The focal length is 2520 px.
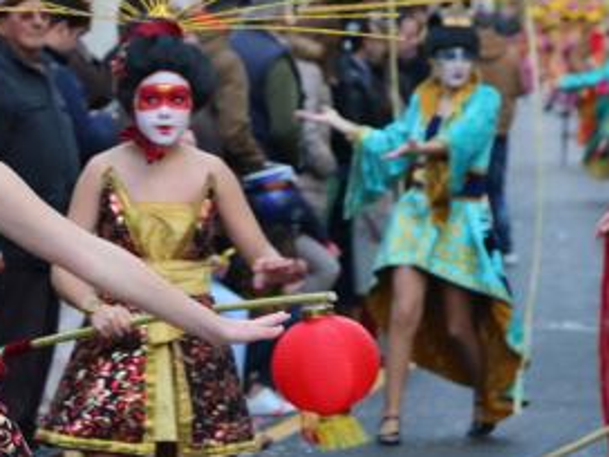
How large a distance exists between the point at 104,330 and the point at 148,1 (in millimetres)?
2316

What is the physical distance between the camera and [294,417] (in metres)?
11.6

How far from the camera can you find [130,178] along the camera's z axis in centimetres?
717

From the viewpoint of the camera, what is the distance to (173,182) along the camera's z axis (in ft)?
23.5

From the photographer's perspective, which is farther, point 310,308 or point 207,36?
point 207,36

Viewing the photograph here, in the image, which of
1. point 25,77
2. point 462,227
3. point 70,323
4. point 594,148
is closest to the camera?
point 25,77

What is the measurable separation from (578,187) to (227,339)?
2476cm

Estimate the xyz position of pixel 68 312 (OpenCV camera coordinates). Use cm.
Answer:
(-131, 47, 1396)

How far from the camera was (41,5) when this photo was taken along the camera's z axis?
738cm

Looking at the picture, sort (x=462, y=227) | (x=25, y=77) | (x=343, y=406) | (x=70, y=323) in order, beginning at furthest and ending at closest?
(x=70, y=323) > (x=462, y=227) > (x=25, y=77) > (x=343, y=406)

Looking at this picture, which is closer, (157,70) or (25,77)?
(157,70)

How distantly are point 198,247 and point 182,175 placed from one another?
211mm

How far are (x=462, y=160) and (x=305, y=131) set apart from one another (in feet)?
4.97

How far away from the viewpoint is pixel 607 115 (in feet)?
69.0

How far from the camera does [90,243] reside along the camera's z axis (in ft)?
17.2

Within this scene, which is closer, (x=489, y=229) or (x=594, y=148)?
(x=489, y=229)

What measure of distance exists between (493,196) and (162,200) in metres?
8.67

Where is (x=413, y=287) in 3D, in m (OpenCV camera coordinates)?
(0.47, 0.26, 11.03)

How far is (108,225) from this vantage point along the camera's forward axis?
7.12 m

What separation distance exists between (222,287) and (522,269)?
9.90m

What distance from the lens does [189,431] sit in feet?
22.0

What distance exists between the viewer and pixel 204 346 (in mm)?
6866

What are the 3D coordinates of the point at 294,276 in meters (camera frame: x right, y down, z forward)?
(-0.03, 0.13, 6.75)
